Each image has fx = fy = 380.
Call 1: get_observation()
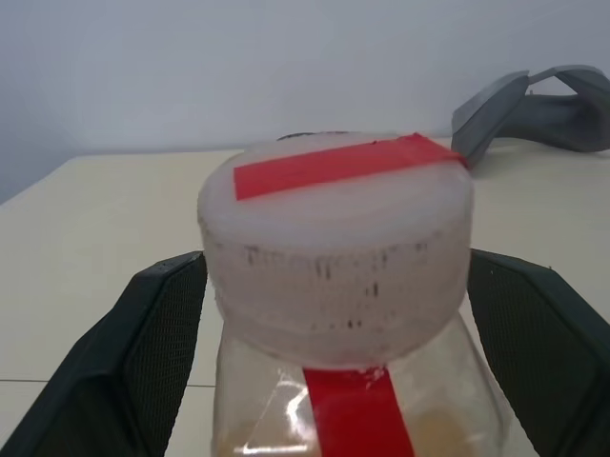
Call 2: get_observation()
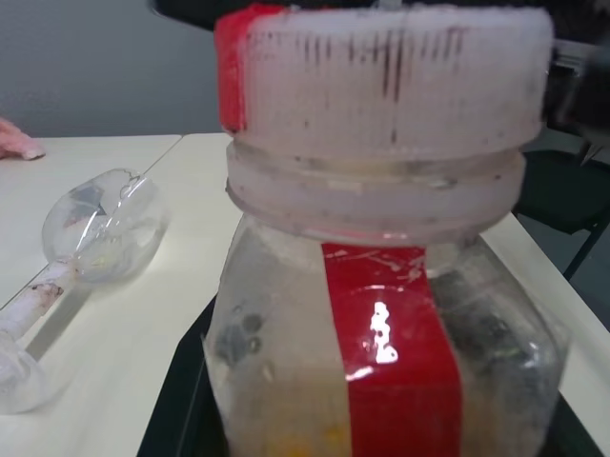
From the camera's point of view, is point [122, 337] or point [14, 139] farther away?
point [14, 139]
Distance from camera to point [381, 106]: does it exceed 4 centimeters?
yes
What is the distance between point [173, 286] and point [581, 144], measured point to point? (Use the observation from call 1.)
about 49.6 centimeters
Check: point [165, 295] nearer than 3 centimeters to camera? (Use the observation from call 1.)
no
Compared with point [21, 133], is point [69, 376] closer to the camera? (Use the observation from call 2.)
yes
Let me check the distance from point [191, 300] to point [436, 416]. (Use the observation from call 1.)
about 11.5 centimeters
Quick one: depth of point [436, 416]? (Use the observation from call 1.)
about 14.7 centimeters
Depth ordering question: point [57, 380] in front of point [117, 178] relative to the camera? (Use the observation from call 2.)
yes
